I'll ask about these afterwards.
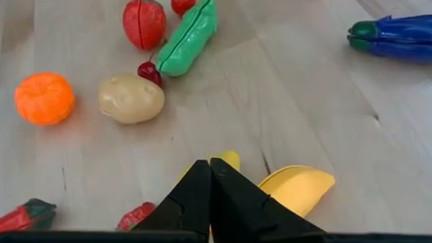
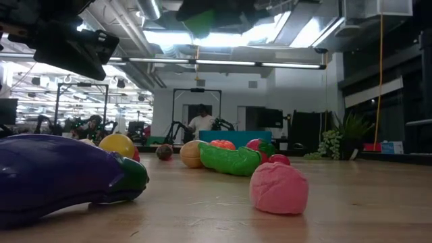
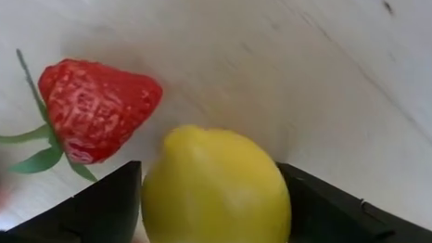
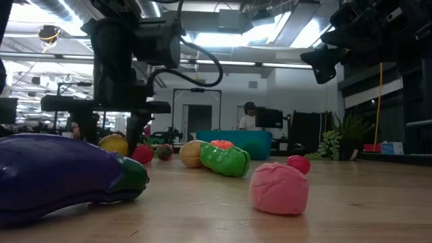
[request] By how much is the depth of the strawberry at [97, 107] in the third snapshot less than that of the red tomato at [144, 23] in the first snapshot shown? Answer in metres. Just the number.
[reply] 0.201
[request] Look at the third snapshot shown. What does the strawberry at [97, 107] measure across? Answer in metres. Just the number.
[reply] 0.031
